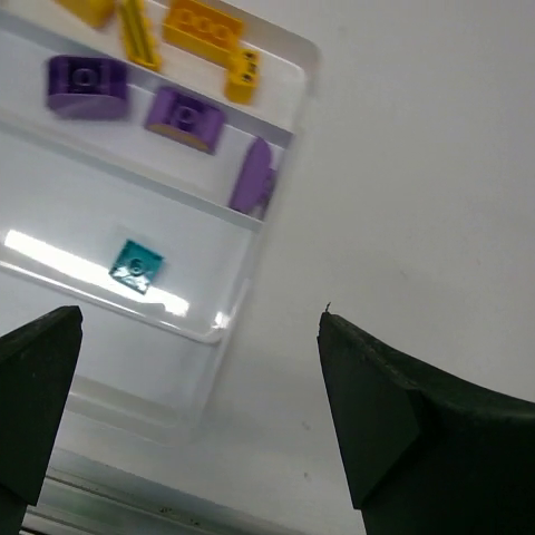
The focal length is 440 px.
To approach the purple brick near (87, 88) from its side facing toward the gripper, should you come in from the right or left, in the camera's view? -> right
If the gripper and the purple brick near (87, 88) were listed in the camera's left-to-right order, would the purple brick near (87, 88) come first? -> yes
